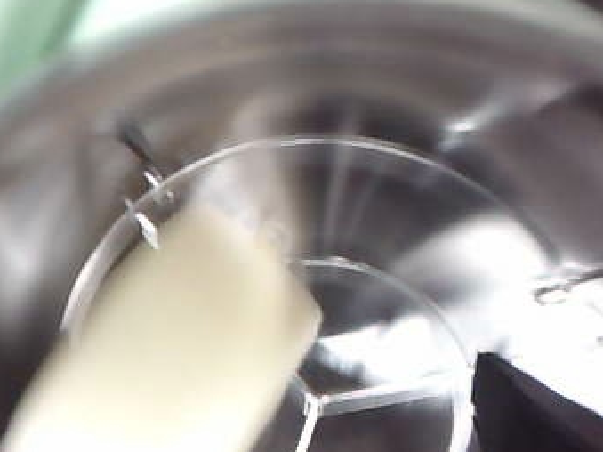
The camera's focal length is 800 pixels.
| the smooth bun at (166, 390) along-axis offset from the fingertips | 0.8 cm |
